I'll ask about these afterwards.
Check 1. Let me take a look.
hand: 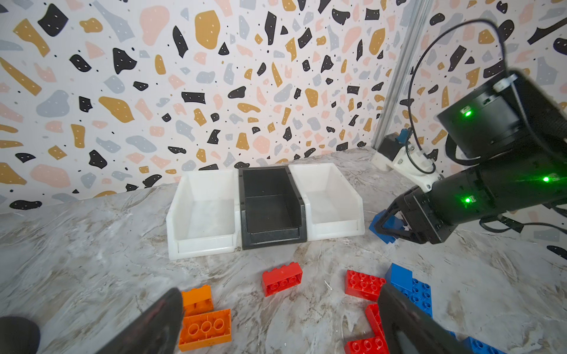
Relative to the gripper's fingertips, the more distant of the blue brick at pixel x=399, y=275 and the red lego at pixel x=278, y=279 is the blue brick.
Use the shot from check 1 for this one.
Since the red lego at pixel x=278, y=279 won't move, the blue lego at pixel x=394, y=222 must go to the left in the image to meet it.
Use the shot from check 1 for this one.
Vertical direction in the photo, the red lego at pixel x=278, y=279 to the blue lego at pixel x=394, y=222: up.
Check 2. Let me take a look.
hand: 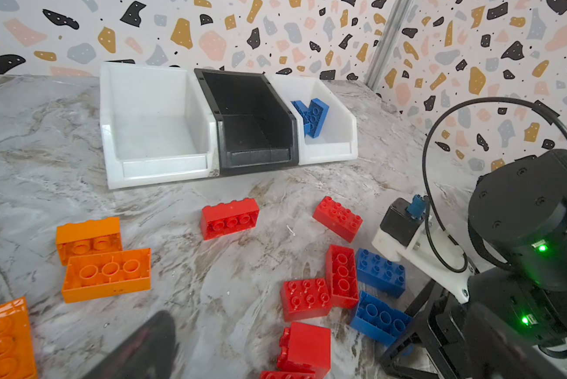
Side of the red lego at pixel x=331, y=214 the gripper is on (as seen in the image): left
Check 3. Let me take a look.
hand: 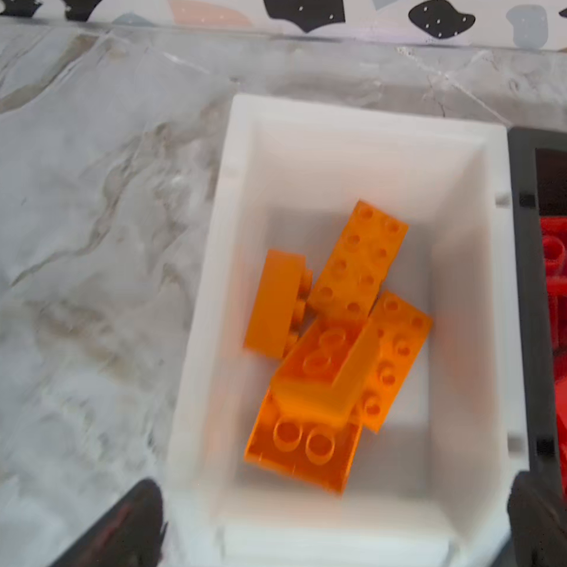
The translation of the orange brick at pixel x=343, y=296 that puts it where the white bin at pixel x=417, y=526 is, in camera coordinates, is 3 centimeters right, 9 centimeters down and 4 centimeters back.
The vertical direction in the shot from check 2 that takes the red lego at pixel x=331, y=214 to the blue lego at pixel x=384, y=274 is down.
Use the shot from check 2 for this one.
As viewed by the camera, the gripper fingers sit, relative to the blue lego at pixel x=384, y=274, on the left.
